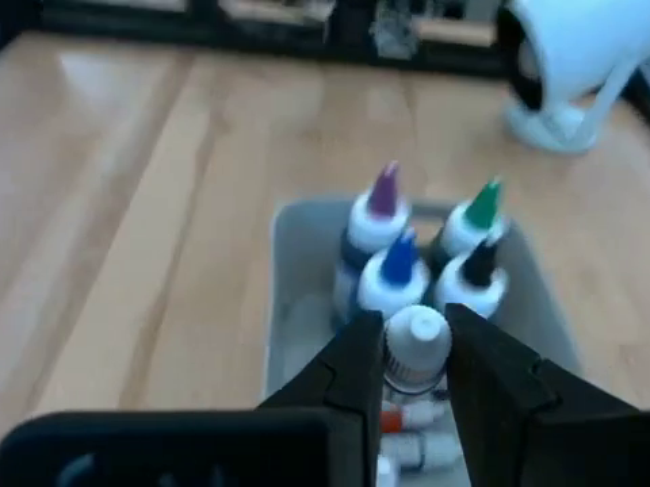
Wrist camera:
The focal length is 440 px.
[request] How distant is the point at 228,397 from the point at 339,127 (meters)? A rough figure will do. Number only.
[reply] 0.28
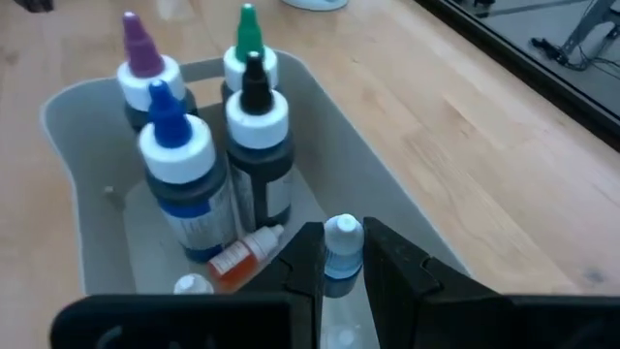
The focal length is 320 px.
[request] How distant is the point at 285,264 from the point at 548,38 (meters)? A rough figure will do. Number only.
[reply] 3.13
